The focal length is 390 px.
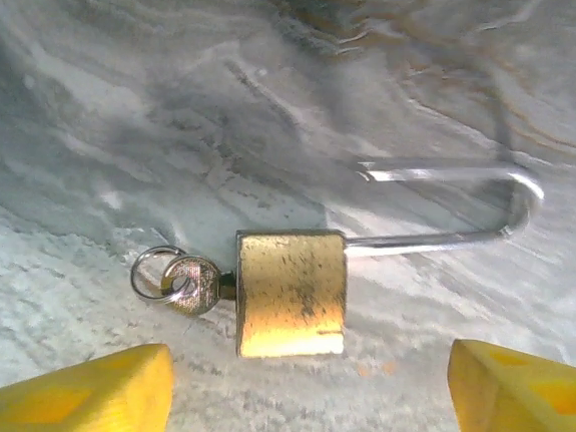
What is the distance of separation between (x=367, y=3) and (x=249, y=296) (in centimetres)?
7.6

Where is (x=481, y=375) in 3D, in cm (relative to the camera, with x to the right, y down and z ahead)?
(3.8, 3.1, 7.5)

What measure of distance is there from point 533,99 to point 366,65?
48mm

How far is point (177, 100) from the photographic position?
9.5 cm

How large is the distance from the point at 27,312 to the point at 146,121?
0.183 feet

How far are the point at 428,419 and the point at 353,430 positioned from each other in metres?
0.023

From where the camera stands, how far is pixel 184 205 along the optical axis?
99 millimetres

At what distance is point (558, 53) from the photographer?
0.102 metres

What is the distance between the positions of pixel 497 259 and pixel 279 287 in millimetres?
65

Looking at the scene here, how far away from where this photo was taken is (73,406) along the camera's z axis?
0.239 ft

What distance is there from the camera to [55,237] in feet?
0.317

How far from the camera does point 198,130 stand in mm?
96

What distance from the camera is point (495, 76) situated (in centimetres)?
10.2

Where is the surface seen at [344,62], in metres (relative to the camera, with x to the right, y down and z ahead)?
(0.014, -0.038, 0.097)

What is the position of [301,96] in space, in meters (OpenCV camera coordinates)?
(0.003, -0.030, 0.097)

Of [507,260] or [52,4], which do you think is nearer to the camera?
[52,4]

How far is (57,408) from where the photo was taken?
7.4 cm

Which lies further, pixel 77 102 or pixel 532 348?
pixel 532 348

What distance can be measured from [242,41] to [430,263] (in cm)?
7.5

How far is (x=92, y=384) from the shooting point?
0.236 ft
